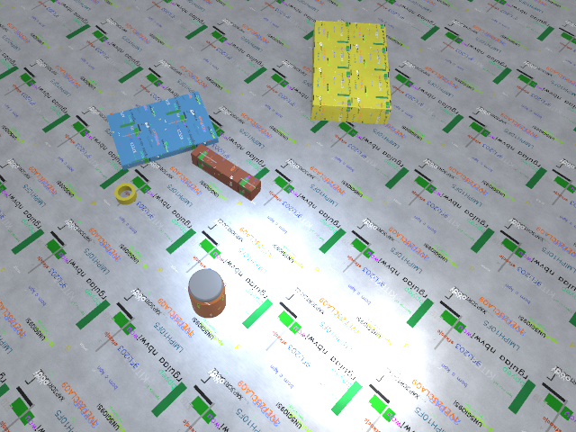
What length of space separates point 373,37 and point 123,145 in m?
0.73

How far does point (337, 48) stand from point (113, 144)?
2.097 ft

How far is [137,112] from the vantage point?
1.31 meters

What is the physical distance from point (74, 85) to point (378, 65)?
809 millimetres

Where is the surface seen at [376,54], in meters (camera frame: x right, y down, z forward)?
(0.235, -0.430, 1.399)

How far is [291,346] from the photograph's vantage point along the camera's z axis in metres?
1.05

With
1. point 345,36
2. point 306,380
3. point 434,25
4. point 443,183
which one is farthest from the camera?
point 434,25

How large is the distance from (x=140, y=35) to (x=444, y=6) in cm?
90.9

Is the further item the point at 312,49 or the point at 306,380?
the point at 312,49

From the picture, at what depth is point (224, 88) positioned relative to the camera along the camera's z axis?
138.7 centimetres

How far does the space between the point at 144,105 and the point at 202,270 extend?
53.6 centimetres

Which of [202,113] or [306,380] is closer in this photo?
[306,380]

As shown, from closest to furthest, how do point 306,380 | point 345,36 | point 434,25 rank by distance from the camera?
point 306,380 → point 345,36 → point 434,25

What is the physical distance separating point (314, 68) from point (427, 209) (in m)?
0.47

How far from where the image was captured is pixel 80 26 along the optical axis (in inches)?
58.16

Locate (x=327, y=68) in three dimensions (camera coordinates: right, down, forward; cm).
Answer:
(10.1, -38.3, 136.3)

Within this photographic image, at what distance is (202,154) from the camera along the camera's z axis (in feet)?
4.01

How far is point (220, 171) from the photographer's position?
3.938 ft

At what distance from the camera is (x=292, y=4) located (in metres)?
1.57

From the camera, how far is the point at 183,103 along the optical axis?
132.9cm

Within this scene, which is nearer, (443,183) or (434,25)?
(443,183)

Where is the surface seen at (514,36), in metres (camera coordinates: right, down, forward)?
(0.656, -0.522, 1.550)

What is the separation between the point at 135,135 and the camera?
126.9 cm
